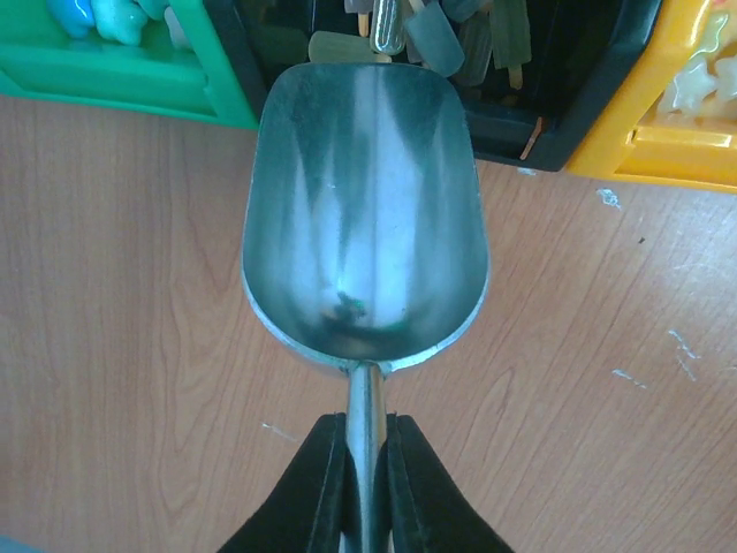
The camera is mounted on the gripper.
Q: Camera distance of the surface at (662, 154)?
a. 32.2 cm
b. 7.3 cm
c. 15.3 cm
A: c
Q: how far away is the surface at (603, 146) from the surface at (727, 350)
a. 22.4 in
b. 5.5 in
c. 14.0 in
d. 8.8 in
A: b
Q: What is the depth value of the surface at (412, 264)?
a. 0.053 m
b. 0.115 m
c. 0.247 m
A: b
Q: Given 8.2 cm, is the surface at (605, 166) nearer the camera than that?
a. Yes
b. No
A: b
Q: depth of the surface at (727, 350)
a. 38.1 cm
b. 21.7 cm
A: b
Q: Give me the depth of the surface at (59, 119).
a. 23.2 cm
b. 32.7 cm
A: a
